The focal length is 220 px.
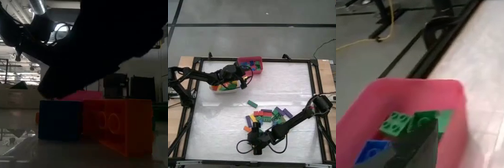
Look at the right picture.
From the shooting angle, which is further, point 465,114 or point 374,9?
point 374,9

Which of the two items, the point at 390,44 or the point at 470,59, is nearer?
the point at 470,59

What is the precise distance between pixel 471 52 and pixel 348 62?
2270 millimetres

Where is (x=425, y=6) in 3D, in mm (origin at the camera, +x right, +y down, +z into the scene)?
(86, -1050, 3047)

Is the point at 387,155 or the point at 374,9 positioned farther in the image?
the point at 374,9

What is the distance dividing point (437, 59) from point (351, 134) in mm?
201

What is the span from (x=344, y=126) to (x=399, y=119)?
63mm

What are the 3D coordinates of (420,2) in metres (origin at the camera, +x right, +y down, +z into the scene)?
(0.023, -1.129, 3.153)

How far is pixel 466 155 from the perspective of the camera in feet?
0.77

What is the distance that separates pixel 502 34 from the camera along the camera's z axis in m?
0.39

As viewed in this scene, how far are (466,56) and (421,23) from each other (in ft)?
7.84

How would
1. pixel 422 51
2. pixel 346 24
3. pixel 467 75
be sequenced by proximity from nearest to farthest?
pixel 467 75
pixel 422 51
pixel 346 24

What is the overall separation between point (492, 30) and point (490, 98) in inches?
7.20

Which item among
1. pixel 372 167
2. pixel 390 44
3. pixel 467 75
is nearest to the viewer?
pixel 372 167

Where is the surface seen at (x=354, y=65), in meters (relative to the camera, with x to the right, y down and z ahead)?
(-0.658, -0.194, 2.418)

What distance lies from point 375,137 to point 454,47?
0.22m

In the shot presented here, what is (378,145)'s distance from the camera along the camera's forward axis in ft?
0.86

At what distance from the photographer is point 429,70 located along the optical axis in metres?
0.38

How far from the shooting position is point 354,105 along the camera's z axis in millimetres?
265

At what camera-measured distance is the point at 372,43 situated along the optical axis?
265.9 cm

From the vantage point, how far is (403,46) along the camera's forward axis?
237.2 cm

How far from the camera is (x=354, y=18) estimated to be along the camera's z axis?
3562 millimetres

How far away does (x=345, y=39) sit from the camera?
3.01 metres
